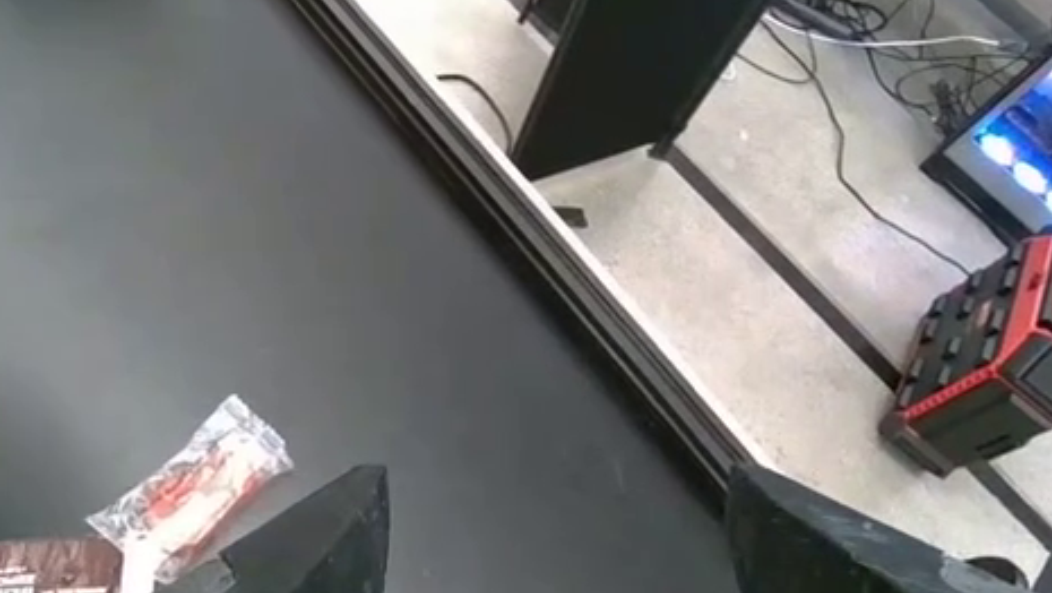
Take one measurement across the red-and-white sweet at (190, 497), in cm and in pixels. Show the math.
Physical size ≈ 7.1 cm
Opposite edges: (126, 553), (270, 428)
Size in pixels = √((270 − 126)² + (553 − 428)²) = 191 px
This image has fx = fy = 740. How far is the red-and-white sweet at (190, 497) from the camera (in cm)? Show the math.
Distance from the camera = focal length × physical size ÷ size in pixels = 740 × 7.1 ÷ 191 = 27.5 cm
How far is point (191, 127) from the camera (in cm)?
37.3
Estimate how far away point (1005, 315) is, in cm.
147.8
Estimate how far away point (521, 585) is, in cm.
31.2
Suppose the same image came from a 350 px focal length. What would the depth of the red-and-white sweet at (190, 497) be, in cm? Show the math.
Distance from the camera = focal length × physical size ÷ size in pixels = 350 × 7.1 ÷ 191 = 13.0 cm
